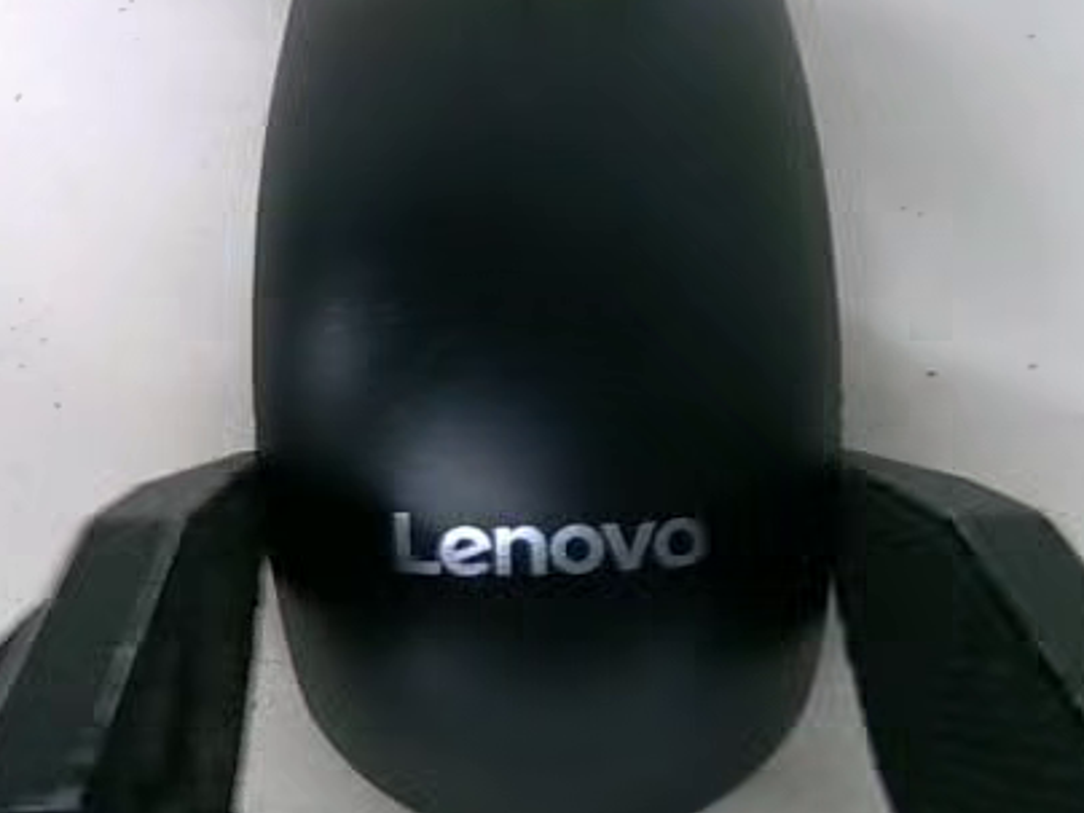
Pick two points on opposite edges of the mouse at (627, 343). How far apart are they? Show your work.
Physical span ~ 5.7 cm
Endpoints: (253, 343), (835, 343)
Apparent span = 835 - 253 = 582 px
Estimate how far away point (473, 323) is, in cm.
9.2
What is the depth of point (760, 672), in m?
0.094
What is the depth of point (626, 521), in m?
0.088
